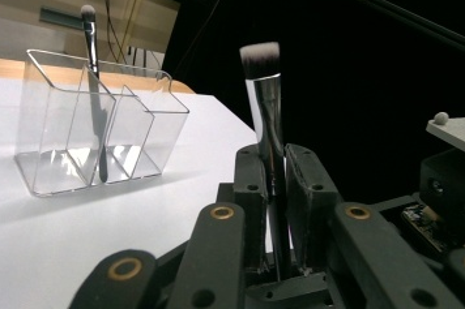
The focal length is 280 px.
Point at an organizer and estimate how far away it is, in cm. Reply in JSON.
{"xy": [101, 125], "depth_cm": 22.5}
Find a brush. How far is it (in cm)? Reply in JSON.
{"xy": [259, 54], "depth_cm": 7.5}
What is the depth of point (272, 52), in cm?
7.6
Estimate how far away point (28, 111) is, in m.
0.216
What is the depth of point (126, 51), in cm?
152.8
